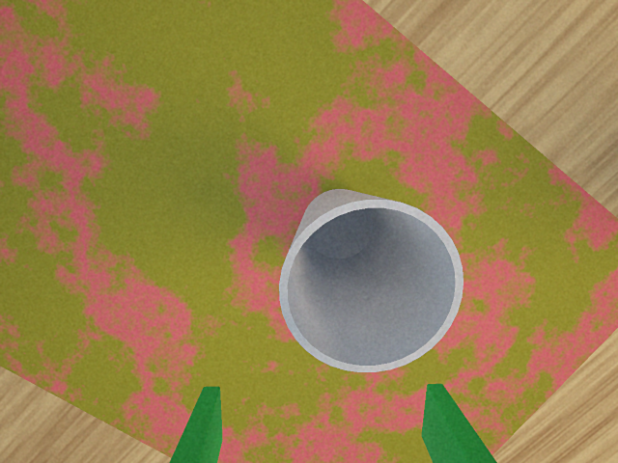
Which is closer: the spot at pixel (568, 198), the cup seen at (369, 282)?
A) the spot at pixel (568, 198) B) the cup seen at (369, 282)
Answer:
B) the cup seen at (369, 282)
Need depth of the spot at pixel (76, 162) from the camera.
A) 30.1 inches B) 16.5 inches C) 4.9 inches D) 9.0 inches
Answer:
D) 9.0 inches
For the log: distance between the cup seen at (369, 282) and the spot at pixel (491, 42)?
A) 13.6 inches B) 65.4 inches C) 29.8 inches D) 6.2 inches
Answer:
D) 6.2 inches
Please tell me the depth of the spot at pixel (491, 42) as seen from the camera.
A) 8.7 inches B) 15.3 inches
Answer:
A) 8.7 inches
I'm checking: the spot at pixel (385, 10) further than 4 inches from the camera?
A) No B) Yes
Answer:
B) Yes
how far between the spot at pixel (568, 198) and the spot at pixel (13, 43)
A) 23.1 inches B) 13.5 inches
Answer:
B) 13.5 inches
